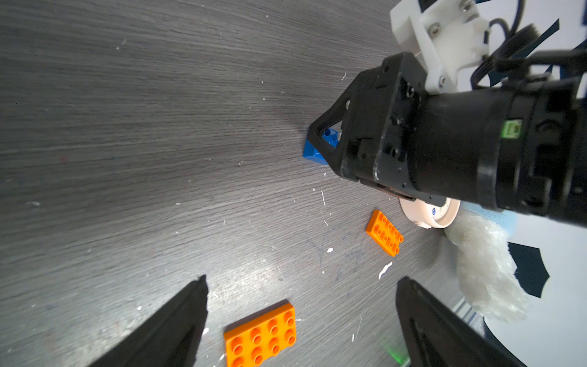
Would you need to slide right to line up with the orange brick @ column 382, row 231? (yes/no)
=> Yes.
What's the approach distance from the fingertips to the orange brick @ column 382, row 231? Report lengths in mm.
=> 148 mm.
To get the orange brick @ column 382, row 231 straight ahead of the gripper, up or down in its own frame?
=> Down.
